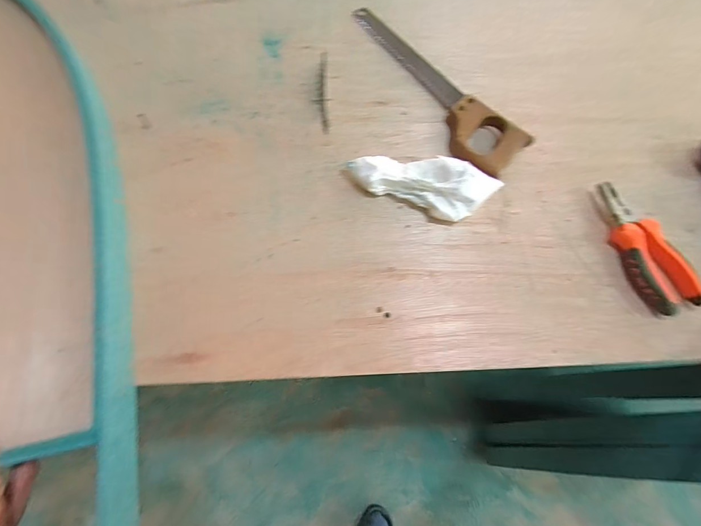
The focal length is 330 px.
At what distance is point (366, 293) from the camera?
1.347 feet

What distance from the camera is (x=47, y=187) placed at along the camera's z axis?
15.83 inches

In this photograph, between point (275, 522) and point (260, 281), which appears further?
point (275, 522)

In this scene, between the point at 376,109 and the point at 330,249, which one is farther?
the point at 376,109

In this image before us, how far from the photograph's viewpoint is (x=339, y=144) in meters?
0.48

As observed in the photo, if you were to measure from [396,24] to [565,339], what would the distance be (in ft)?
1.81

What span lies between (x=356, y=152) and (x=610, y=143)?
14.63 inches

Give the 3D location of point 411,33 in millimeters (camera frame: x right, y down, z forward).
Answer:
(101, -385, 565)

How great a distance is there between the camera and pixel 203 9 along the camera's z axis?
560 millimetres

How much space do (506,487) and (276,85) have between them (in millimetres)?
1258

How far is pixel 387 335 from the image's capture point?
0.40 meters

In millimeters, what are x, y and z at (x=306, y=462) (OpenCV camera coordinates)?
(-143, 647, 1060)

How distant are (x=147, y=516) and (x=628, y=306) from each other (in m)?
1.28

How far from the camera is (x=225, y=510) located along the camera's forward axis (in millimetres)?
998

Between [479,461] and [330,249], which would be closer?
[330,249]

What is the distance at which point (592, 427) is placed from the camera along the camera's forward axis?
29.20 inches

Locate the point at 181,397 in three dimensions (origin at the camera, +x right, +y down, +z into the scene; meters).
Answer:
(-0.563, 0.445, 1.073)

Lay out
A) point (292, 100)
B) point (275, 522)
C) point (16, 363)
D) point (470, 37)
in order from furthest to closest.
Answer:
point (275, 522)
point (470, 37)
point (292, 100)
point (16, 363)

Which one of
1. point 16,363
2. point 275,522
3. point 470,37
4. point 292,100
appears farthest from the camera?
point 275,522

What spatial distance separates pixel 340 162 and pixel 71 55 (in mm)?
411

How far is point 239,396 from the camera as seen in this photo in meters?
1.10

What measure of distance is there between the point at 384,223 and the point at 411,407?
0.85m

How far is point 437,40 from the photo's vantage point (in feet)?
1.86
